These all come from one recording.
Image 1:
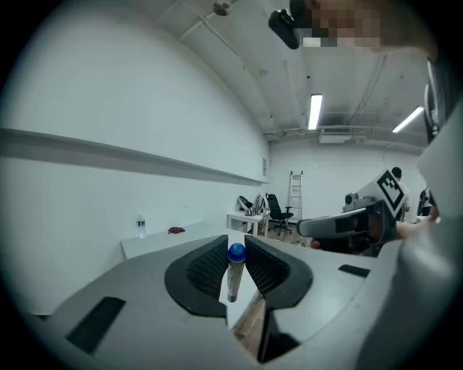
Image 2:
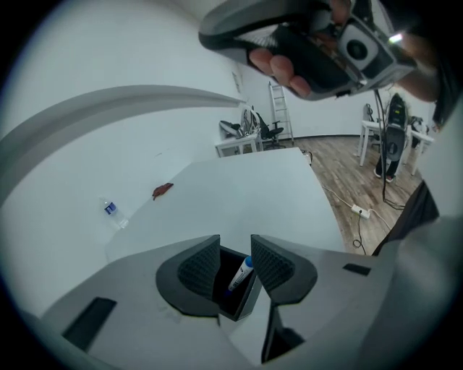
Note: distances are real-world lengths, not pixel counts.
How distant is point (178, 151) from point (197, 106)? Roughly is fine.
approximately 0.6 meters
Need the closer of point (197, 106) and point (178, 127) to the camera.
point (178, 127)
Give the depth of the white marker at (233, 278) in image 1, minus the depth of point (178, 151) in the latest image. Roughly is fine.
-0.8 meters
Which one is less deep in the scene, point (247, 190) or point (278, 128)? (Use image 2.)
point (247, 190)
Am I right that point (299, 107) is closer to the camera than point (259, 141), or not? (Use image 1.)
yes
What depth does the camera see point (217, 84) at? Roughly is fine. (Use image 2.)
approximately 1.2 meters
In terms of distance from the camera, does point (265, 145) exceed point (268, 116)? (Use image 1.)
yes
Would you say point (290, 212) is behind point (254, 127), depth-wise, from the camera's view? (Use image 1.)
yes
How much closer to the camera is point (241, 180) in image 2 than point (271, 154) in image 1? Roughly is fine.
3.5 meters
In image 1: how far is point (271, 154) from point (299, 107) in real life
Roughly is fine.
approximately 2.2 meters
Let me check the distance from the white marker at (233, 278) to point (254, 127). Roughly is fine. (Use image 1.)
approximately 2.9 meters
